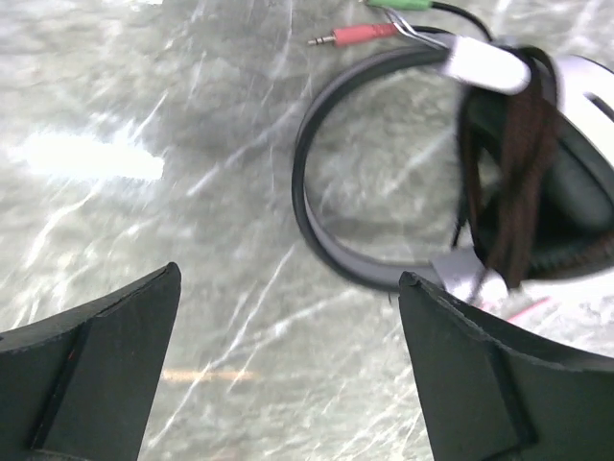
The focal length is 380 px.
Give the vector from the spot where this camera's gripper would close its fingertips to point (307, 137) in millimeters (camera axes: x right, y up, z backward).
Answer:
(7, 65, -40)

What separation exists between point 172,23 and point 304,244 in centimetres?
15.0

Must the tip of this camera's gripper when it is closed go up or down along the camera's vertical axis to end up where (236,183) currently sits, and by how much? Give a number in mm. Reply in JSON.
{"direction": "up", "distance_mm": 47}

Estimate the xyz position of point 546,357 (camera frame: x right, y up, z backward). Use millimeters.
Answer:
(49, -25, -76)

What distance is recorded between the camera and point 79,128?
190mm

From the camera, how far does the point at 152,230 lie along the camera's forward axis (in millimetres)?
228

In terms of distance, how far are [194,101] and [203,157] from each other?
0.03 m

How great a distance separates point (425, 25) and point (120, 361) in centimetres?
21.8

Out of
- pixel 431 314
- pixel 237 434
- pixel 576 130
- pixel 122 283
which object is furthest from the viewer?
pixel 237 434

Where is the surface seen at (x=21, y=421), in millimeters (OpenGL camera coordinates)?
(-52, -34, -68)

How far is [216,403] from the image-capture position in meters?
0.32

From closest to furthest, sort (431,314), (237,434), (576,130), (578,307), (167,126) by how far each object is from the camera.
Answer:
1. (431,314)
2. (576,130)
3. (167,126)
4. (237,434)
5. (578,307)

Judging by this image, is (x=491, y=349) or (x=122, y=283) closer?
(x=491, y=349)

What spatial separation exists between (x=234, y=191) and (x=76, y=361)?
0.16 meters

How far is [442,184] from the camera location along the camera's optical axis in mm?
264

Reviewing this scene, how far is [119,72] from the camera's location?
7.16 inches

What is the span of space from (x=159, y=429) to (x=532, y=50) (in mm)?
375

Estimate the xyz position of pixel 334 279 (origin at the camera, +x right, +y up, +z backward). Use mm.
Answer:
(22, -35, -284)

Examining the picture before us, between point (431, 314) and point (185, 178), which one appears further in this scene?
point (185, 178)

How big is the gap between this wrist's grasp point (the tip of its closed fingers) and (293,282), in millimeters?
127

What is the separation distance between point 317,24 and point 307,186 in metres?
0.09

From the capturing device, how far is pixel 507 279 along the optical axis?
0.21 m

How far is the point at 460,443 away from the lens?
8.6cm

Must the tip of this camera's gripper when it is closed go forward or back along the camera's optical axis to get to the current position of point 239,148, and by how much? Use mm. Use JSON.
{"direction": "forward", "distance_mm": 67}

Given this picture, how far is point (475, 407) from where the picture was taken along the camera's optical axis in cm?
8.0

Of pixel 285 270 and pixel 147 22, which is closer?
pixel 147 22

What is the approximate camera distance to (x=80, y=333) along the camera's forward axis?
0.08 m
